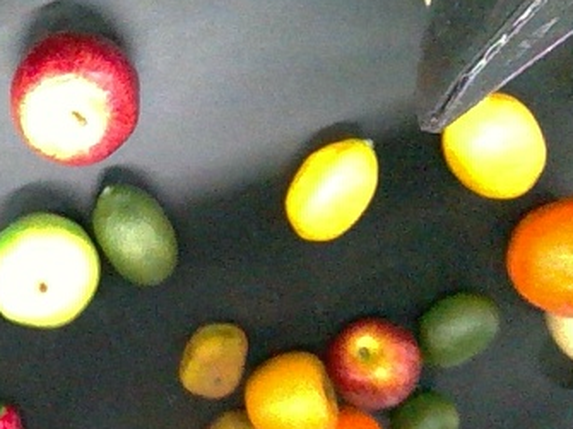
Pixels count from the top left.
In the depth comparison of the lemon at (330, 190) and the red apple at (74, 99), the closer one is the red apple.
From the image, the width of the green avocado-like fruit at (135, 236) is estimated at 5.5 cm.
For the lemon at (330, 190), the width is 8.4 cm.
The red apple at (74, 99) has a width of 7.9 cm.
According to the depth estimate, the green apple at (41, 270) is 49.7 cm from the camera.
